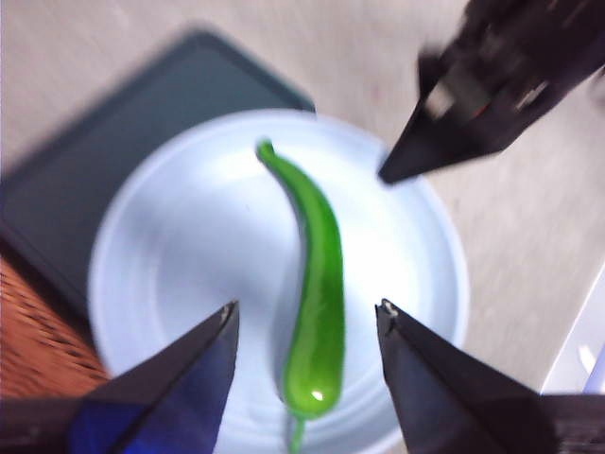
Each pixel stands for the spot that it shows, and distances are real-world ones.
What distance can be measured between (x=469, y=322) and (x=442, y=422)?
28.0cm

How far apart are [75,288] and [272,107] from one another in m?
0.231

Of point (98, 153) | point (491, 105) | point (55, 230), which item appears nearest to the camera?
point (491, 105)

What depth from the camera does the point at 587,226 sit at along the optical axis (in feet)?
1.261

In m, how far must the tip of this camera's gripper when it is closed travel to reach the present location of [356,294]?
0.201

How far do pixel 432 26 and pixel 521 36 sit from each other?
0.319 metres

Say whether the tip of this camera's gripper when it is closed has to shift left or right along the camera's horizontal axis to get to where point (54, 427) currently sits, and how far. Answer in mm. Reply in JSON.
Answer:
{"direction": "left", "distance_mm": 31}

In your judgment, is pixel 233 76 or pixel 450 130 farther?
pixel 233 76

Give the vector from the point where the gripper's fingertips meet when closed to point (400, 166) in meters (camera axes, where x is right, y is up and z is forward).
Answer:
(0.055, 0.063, 0.126)

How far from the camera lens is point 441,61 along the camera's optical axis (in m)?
0.228

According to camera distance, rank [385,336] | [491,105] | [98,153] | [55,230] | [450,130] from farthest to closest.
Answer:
[98,153] → [55,230] → [450,130] → [491,105] → [385,336]

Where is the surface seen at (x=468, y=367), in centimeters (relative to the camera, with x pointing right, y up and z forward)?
(3.3, -2.9, 8.9)

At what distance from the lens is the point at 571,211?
390mm

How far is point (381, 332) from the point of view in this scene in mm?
120

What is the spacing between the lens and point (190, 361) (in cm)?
9.2

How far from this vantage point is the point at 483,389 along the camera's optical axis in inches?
3.16

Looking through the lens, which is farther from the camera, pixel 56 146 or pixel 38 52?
pixel 38 52

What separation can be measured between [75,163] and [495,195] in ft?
1.224

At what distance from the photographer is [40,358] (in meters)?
0.280

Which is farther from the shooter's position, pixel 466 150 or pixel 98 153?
pixel 98 153

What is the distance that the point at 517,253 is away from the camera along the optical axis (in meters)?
0.370

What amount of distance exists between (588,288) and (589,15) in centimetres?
26.6

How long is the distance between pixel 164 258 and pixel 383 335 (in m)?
0.239

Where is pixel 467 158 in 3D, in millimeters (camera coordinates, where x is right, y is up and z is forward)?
(86, 38, 235)

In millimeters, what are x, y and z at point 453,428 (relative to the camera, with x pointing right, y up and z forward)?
(26, -37, 80)

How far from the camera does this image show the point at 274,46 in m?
0.447

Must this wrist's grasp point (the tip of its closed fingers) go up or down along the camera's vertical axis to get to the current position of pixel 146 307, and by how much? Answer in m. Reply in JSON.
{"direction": "down", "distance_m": 0.028}
